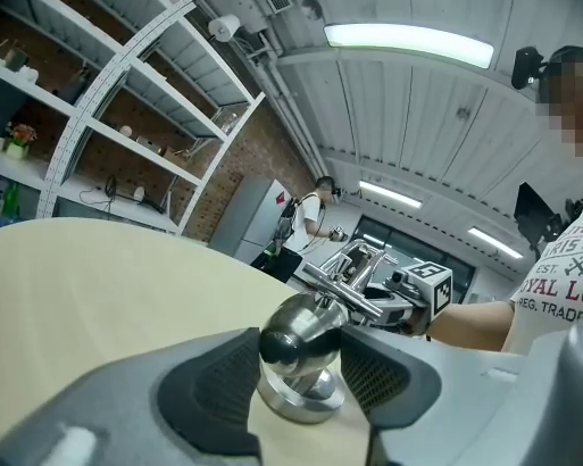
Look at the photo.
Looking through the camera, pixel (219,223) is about 218.9 cm away.
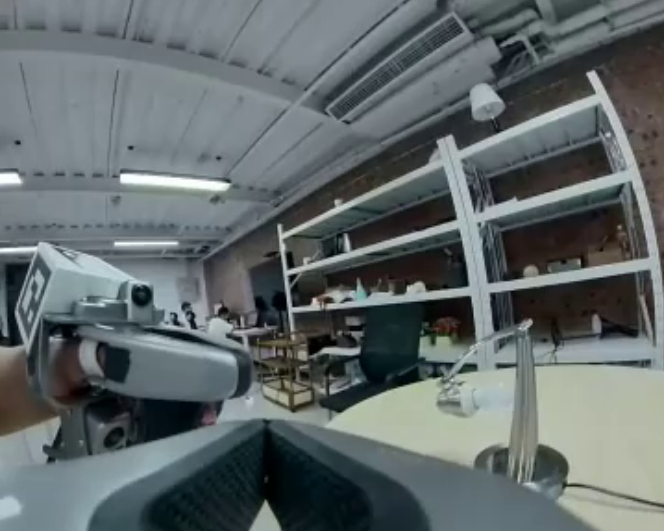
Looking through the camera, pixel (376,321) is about 193.9 cm away.
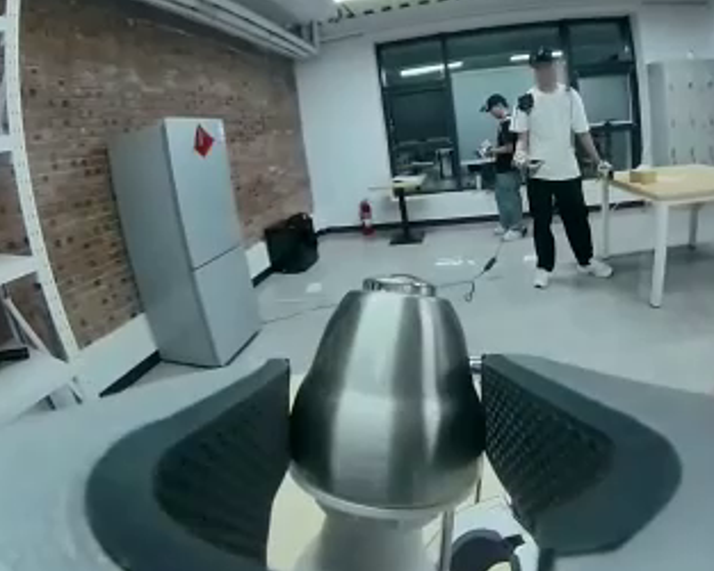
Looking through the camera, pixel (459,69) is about 368.5 cm away.
